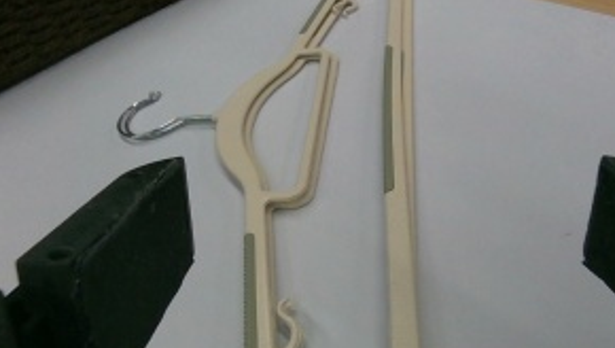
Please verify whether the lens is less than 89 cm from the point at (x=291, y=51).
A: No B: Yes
B
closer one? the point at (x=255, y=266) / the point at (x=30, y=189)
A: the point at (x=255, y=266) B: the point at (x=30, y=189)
A
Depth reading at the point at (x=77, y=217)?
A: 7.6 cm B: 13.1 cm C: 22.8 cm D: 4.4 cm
A
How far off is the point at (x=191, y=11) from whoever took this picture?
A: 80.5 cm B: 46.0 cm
B
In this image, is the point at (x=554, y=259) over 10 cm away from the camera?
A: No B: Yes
B
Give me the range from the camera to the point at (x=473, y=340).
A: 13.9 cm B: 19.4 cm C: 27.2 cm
B
